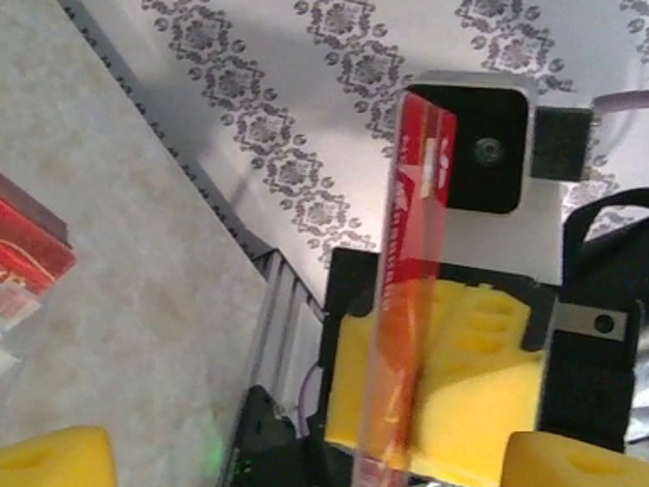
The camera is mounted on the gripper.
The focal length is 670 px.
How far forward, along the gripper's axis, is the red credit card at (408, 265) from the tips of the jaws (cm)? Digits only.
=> 3.6
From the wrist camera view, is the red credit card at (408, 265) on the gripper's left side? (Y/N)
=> N
